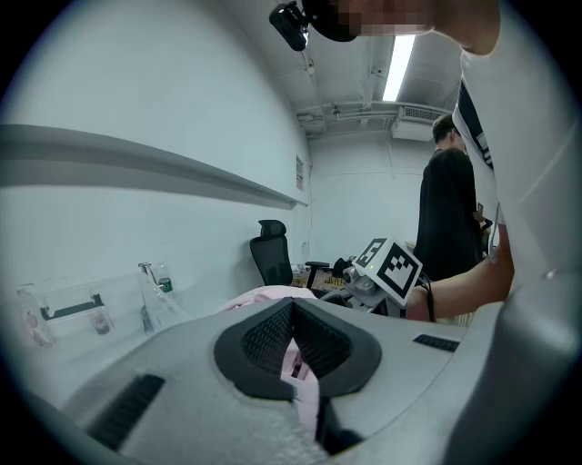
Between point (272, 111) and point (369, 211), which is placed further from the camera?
point (369, 211)

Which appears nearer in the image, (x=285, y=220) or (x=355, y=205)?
(x=285, y=220)

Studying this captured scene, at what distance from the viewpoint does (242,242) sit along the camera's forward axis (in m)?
1.131

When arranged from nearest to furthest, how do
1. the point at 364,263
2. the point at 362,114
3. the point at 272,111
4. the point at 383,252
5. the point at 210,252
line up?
the point at 383,252
the point at 364,263
the point at 210,252
the point at 272,111
the point at 362,114

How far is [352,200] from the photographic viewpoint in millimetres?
2245

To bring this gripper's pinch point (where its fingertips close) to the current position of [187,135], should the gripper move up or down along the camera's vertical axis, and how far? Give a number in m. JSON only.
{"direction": "up", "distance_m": 0.523}

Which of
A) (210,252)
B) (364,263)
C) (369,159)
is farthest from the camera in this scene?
(369,159)

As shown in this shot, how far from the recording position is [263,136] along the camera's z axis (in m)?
1.088

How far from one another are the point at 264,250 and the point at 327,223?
1.602 m

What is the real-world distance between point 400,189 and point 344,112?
5.251 feet

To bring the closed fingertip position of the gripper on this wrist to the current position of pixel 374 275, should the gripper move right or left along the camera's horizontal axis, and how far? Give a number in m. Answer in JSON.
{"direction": "right", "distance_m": 0.085}

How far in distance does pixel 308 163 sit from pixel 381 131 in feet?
4.951

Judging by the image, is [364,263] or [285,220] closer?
[364,263]

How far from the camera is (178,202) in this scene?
2.069 ft

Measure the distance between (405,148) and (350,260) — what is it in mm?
2290

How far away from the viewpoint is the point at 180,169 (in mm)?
612

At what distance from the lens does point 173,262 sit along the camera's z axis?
1.995ft

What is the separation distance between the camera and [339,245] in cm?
237.5

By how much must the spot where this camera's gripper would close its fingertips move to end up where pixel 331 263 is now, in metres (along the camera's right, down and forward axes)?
(0.753, 0.537, 2.333)

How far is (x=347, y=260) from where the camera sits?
7.536 ft

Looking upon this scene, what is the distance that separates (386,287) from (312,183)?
250.4 centimetres

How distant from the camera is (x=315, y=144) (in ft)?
7.661

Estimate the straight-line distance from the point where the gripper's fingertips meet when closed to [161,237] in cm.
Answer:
79.4

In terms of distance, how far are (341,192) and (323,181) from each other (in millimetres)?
380

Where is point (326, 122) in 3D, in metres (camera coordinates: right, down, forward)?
(0.625, -1.866, 1.939)

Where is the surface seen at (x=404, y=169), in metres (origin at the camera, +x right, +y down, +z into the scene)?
(2.016, -1.107, 1.908)

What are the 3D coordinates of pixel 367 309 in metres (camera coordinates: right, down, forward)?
(0.092, 0.091, 0.138)
